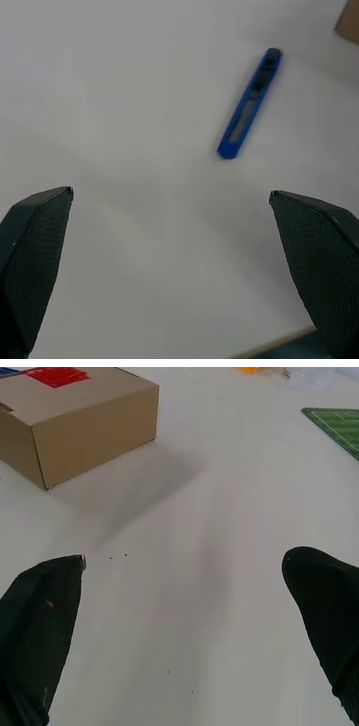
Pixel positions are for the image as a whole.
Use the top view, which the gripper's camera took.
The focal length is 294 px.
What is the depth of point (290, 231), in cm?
8.9
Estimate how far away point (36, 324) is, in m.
0.071
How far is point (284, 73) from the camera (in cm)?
25.5
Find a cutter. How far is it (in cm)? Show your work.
Position in the image: (250, 106)
Opposite edges: (240, 98), (258, 107)
Span in the image = √((258 − 240)² + (107 − 98)²) = 20 px
Real span ≈ 1.5 cm
Depth = focal length × real span ÷ span in the image = 294 × 1.5 ÷ 20 = 22.1 cm
